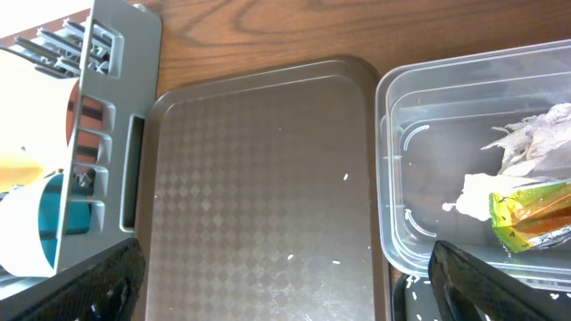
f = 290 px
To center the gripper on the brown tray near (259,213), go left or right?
left
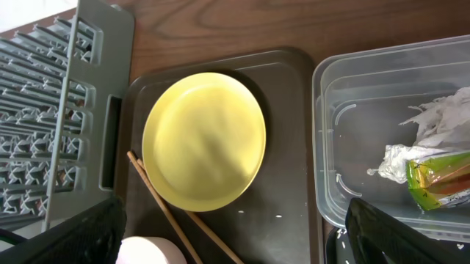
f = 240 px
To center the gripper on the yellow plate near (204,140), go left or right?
left
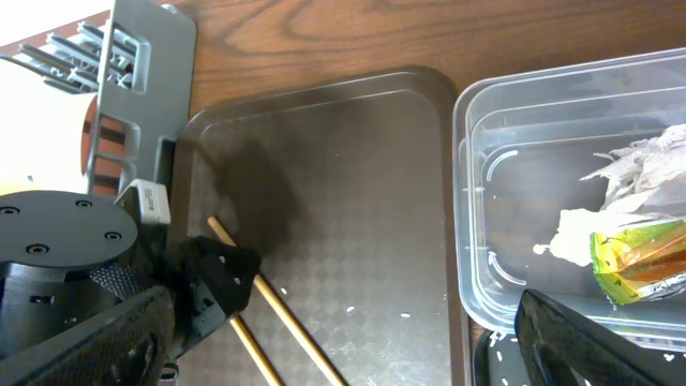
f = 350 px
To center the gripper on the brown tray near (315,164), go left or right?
left
